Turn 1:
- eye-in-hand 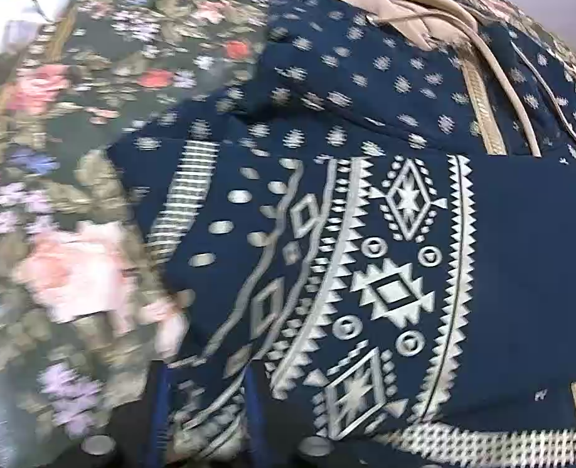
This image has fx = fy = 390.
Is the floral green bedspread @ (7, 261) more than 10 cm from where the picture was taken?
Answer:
yes
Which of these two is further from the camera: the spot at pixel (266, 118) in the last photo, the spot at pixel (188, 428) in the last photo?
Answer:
the spot at pixel (266, 118) in the last photo
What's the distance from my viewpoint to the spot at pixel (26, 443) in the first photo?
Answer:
around 10.0 cm
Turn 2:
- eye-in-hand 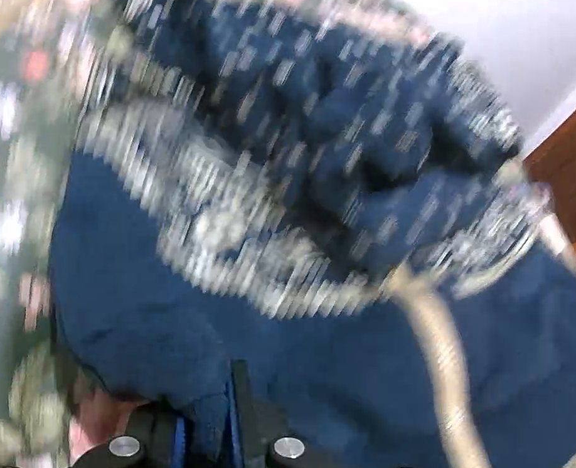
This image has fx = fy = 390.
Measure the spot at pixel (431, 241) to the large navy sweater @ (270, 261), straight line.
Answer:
around 12.7 cm
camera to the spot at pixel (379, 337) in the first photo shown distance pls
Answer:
around 16.8 cm
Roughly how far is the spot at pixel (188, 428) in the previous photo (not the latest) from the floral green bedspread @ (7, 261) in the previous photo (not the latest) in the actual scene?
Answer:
around 10.8 cm
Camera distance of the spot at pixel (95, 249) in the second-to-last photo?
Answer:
around 16.8 cm
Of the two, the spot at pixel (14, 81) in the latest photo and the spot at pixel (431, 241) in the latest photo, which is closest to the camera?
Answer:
the spot at pixel (14, 81) in the latest photo
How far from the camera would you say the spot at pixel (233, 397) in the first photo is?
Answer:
around 14.1 cm
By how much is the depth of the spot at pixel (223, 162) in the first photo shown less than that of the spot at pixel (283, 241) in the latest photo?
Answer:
3.1 cm
